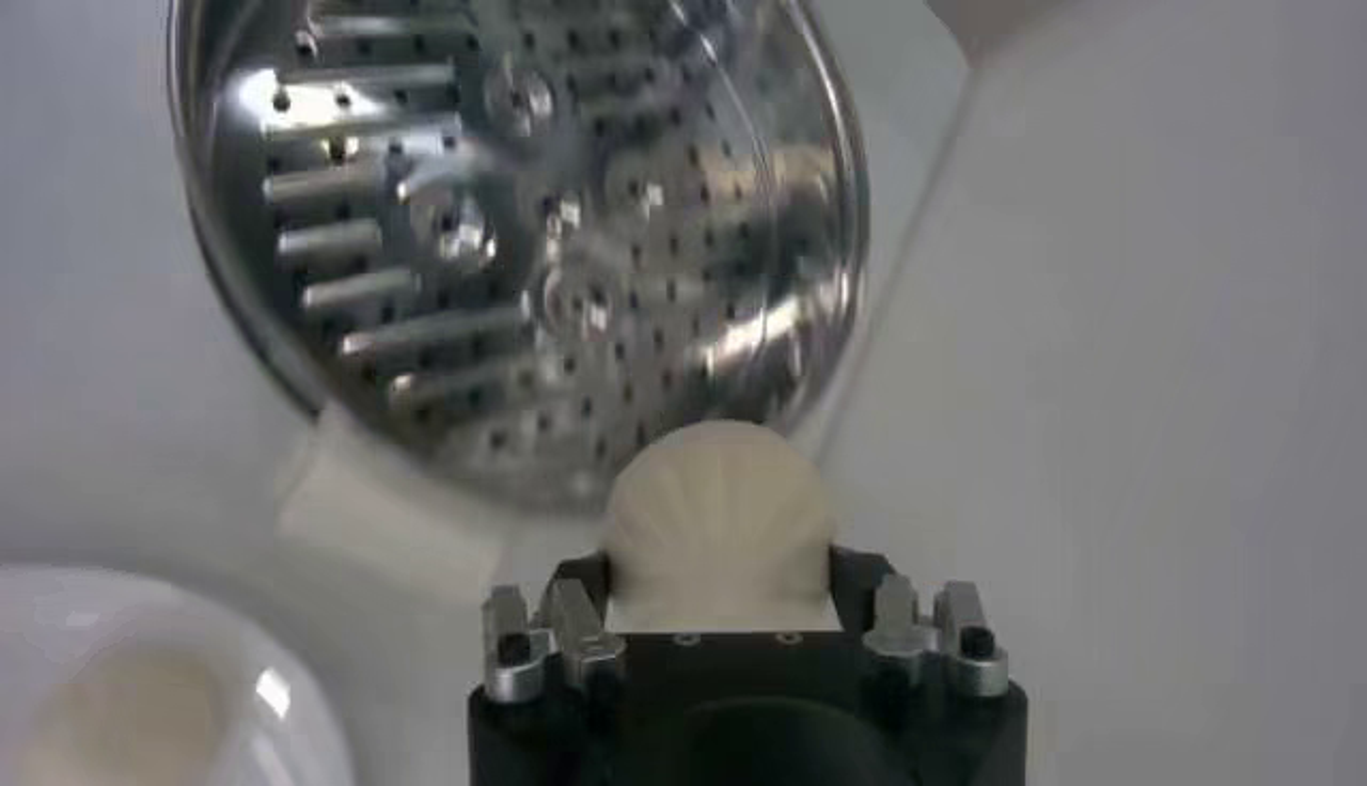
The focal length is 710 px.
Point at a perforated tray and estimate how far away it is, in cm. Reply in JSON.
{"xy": [513, 216], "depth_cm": 34.2}
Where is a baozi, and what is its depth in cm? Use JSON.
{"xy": [718, 511], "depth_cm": 22.5}
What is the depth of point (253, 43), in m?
0.279
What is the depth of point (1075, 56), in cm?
66.2
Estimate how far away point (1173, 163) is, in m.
0.522
